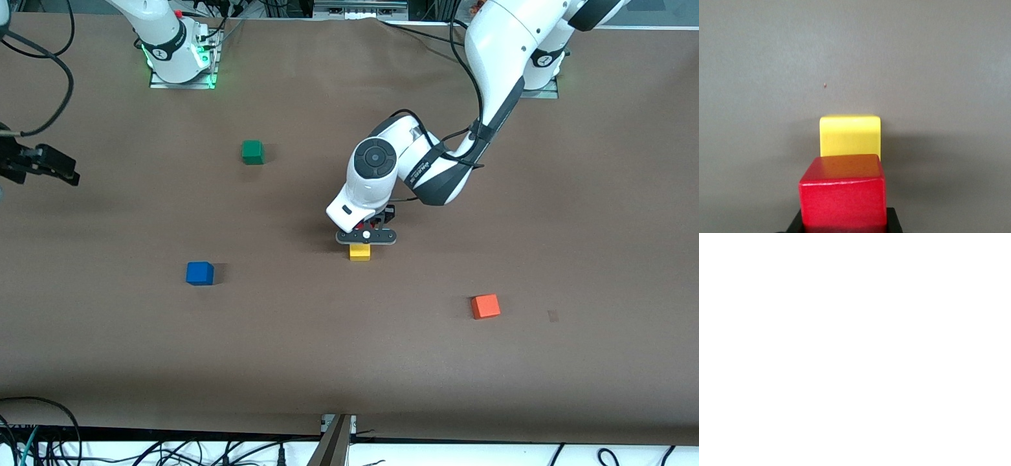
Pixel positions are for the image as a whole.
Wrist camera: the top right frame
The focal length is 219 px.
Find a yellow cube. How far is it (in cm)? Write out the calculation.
Position in the image: (849, 135)
Endpoints: (819, 137), (880, 137)
Size in the image = 880 - 819 = 61 px
Real size ≈ 5.2 cm
Distance from the camera = focal length * real size / size in the image = 219 * 5.2 / 61 = 18.7 cm
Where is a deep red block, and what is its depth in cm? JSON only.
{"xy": [842, 195], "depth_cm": 12.6}
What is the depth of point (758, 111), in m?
0.21
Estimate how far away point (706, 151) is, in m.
0.22
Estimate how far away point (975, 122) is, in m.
0.22
